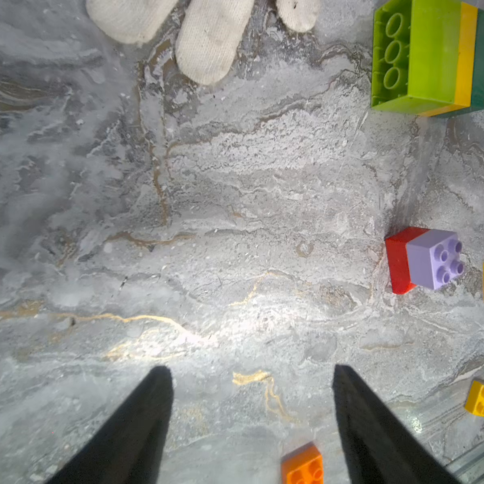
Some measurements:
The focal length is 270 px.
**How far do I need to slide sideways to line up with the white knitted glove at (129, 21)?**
6.0 cm left

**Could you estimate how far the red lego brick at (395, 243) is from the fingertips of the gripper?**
17.0 cm

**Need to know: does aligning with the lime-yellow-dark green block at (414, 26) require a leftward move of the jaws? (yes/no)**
no

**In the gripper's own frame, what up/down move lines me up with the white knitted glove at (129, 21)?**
11.3 cm up

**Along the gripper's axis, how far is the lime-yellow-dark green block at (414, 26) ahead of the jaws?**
15.0 cm

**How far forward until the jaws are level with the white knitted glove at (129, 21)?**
9.7 cm

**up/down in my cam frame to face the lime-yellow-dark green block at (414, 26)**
up

